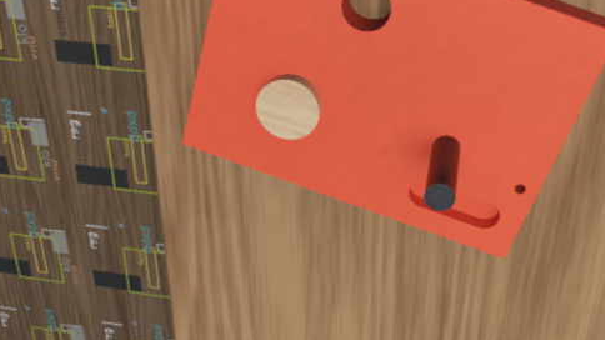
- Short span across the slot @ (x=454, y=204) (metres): 0.02
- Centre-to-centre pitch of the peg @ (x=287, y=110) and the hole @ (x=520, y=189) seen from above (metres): 0.14
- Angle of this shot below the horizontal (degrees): 58
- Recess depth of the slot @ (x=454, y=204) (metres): 0.01
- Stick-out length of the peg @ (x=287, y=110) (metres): 0.01
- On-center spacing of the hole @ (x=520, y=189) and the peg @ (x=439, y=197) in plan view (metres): 0.05
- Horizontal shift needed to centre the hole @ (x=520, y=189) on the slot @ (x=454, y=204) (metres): 0.04
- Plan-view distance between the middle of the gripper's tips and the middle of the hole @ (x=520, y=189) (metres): 0.16
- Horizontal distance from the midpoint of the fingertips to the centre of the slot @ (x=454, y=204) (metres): 0.16
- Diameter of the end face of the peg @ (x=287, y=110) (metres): 0.04
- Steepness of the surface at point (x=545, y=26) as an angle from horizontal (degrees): 0
